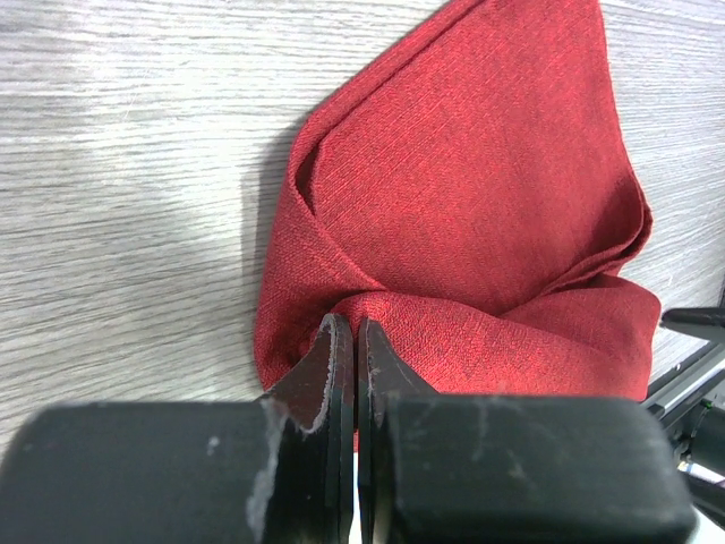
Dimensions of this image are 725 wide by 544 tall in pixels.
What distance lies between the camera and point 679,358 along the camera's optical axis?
420mm

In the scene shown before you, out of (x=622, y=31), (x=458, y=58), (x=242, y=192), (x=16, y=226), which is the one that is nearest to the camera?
(x=16, y=226)

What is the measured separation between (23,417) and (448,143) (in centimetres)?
17.3

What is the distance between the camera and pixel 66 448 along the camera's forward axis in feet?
0.10

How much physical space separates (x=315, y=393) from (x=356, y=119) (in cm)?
10.8

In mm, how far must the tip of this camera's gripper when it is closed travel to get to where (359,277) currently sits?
20

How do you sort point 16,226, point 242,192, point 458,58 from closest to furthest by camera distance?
point 16,226 → point 242,192 → point 458,58

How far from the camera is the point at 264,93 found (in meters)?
0.14

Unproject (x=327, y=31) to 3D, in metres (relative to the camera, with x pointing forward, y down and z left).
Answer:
(0.147, -0.081, 0.012)

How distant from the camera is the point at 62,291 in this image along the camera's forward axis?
0.12 metres

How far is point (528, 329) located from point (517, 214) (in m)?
0.06

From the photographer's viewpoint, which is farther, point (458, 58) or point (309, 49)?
point (458, 58)

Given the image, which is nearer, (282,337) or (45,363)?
(45,363)

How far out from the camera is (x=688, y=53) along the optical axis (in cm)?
29.3

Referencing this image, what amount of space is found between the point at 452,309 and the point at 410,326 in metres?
0.03

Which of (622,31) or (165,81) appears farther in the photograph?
(622,31)

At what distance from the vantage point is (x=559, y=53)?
0.21m

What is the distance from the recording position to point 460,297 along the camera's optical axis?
213 mm

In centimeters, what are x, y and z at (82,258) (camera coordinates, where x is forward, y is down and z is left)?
(12.1, -0.4, 7.7)

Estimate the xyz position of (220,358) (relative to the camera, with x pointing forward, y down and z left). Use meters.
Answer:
(0.151, 0.029, 0.049)

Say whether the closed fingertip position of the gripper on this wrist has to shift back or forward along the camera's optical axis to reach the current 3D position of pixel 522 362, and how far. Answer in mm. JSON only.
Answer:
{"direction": "forward", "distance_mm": 43}

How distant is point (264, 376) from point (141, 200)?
0.07 metres

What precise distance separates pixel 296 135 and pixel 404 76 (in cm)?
5.1

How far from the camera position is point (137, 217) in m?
0.13

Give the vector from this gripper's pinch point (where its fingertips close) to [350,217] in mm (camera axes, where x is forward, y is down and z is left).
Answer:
(18, -40, 2)

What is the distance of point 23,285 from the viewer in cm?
11.5

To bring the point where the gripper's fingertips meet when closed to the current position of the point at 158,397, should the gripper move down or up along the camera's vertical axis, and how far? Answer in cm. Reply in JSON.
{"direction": "down", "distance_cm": 2.1}
